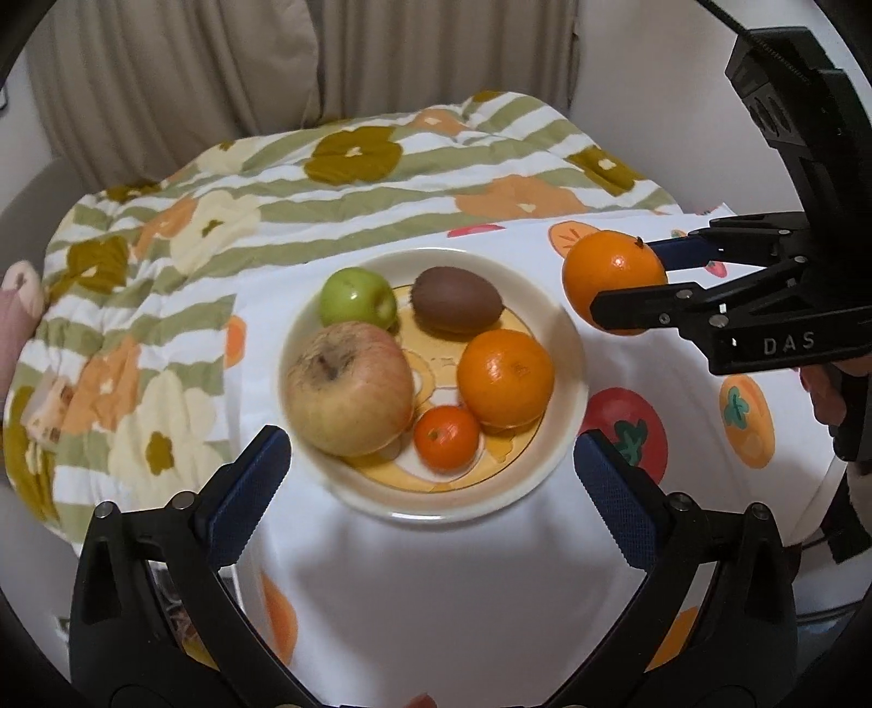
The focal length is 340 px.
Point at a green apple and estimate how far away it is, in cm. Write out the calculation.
Location: (357, 297)
Endpoints: (320, 295), (395, 301)
Apparent span = sqrt((395 - 320)**2 + (301 - 295)**2) = 75 px
Actual span ~ 4.9 cm
Distance from the camera = focal length * actual span / apparent span = 340 * 4.9 / 75 = 22.2 cm
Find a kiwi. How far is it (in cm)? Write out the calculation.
Location: (456, 300)
Endpoints: (410, 294), (502, 312)
Apparent span = sqrt((502 - 410)**2 + (312 - 294)**2) = 94 px
Actual span ~ 6.3 cm
Distance from the camera = focal length * actual span / apparent span = 340 * 6.3 / 94 = 22.8 cm
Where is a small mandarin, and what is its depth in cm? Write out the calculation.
Location: (446, 438)
Endpoints: (413, 440), (480, 440)
Apparent span = 480 - 413 = 67 px
Actual span ~ 3.5 cm
Distance from the camera = focal length * actual span / apparent span = 340 * 3.5 / 67 = 17.8 cm
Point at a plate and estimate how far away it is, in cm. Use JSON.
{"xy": [567, 348], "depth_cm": 20.4}
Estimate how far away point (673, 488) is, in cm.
16.8
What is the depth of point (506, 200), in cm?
64.8
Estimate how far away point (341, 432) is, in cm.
14.5
